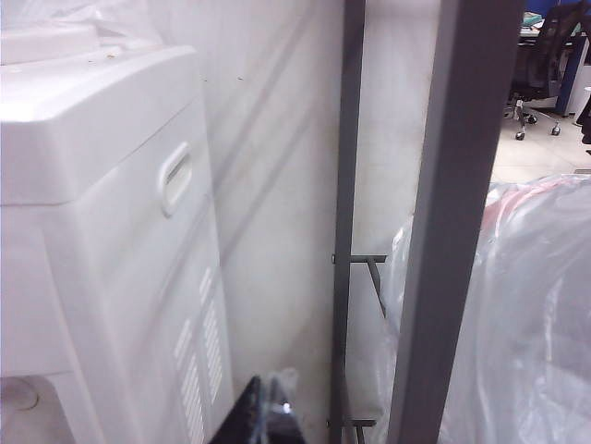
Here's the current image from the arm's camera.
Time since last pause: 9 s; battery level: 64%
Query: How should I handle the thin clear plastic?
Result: Gently, so it doesn't tear.
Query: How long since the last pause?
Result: It has been 9 seconds since the last pause.
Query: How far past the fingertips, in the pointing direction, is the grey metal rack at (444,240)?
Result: 0.064m
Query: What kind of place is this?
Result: An indoor office or workspace.
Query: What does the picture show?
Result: A white plastic machine with vents stands beside a grey metal frame and clear plastic bagging, with an office chair in the background.
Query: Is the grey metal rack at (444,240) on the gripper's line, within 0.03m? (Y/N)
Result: N
